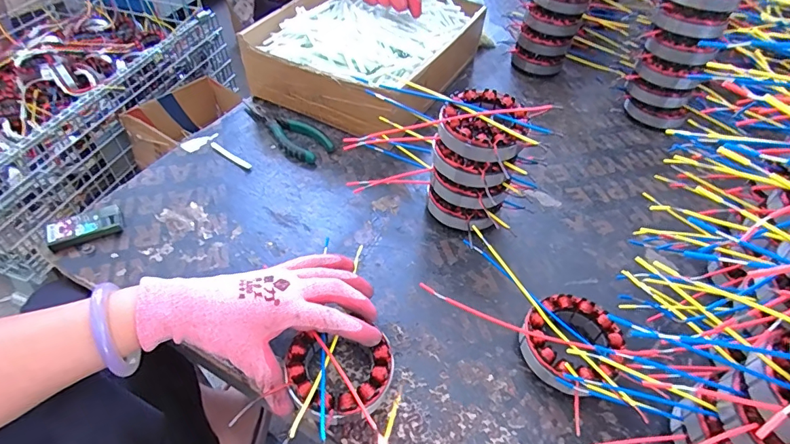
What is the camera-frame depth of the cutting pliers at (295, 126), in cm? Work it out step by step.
Edge pixels: (244, 101), (335, 148)
True size parallel to the image plane: about 13.7 cm
Size in the image = sqrt((335 - 244)^2 + (148 - 101)^2) = 102 px
Focal length: about 450 px
Distance = focal length * true size / size in the image = 450 * 13.7 / 102 = 60.4 cm
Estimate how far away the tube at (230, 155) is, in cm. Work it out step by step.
Edge pixels: (210, 143), (251, 169)
True size parallel to the image plane: about 6.1 cm
Size in the image = sqrt((251 - 210)^2 + (169 - 143)^2) = 49 px
Distance = focal length * true size / size in the image = 450 * 6.1 / 49 = 56.0 cm
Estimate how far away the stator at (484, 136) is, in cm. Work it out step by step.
Edge pixels: (444, 144), (525, 144)
True size parallel to the image plane: about 8.0 cm
Size in the image = 525 - 444 = 81 px
Distance = focal length * true size / size in the image = 450 * 8.0 / 81 = 44.4 cm
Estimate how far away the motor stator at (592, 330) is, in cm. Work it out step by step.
Edge pixels: (519, 342), (625, 342)
True size parallel to the image plane: about 9.5 cm
Size in the image = 625 - 519 = 106 px
Distance = focal length * true size / size in the image = 450 * 9.5 / 106 = 40.3 cm
